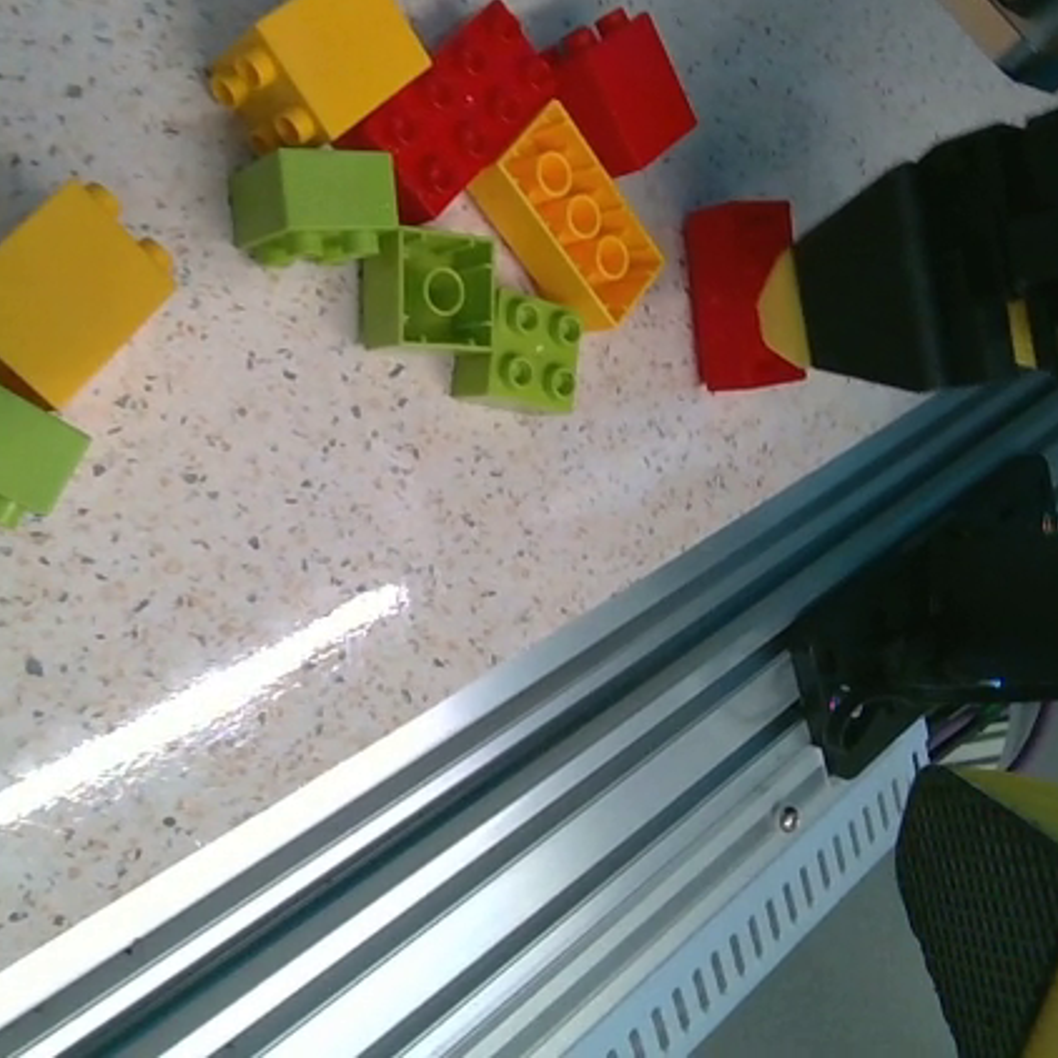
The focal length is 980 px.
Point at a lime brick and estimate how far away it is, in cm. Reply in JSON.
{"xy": [527, 369], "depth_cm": 28.2}
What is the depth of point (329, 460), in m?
0.27
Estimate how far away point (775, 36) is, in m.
0.37
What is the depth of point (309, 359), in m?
0.27
